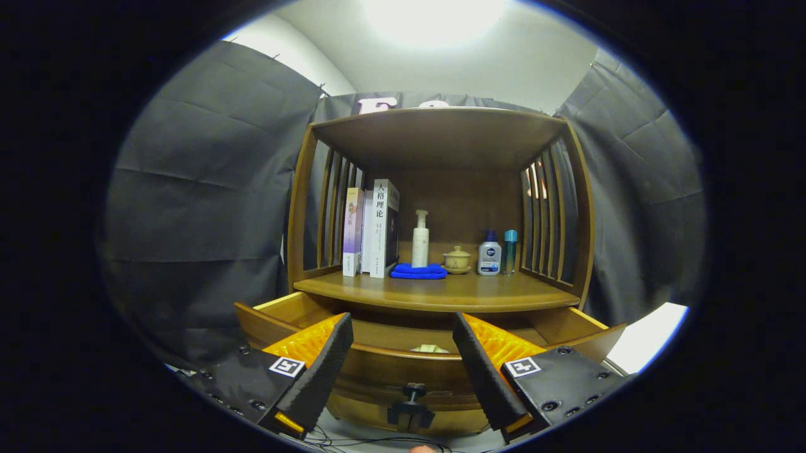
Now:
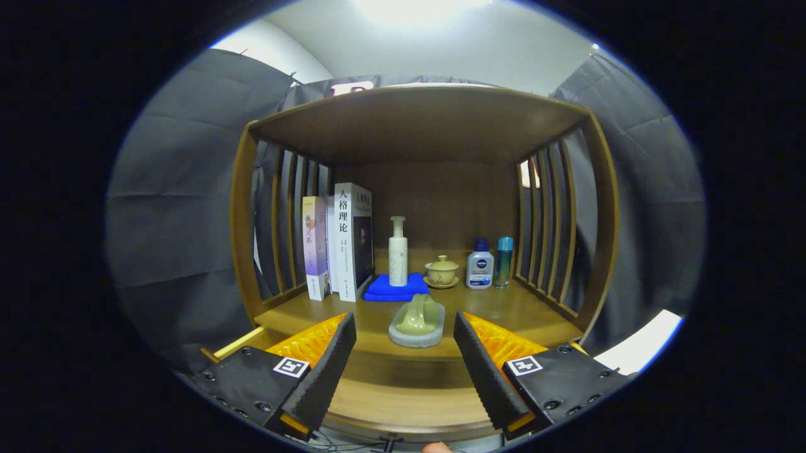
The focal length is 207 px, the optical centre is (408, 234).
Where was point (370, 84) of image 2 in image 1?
[394, 100]
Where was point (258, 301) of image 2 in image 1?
[301, 269]
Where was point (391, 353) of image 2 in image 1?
[419, 304]
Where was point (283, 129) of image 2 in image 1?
[334, 133]
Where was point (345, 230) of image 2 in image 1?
[381, 216]
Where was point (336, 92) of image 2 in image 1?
[364, 106]
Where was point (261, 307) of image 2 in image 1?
[301, 275]
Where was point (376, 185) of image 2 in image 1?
[403, 187]
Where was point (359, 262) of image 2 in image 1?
[388, 246]
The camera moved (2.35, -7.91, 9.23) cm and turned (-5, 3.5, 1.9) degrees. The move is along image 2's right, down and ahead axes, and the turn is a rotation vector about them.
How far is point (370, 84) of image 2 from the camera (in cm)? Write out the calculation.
Same point in image 1: (394, 100)
Lens distortion: too large to triangulate
Depth ~ 77.1 cm
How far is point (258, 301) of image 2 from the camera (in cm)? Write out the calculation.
Same point in image 1: (301, 269)
Lens distortion: too large to triangulate
Depth ~ 27.2 cm
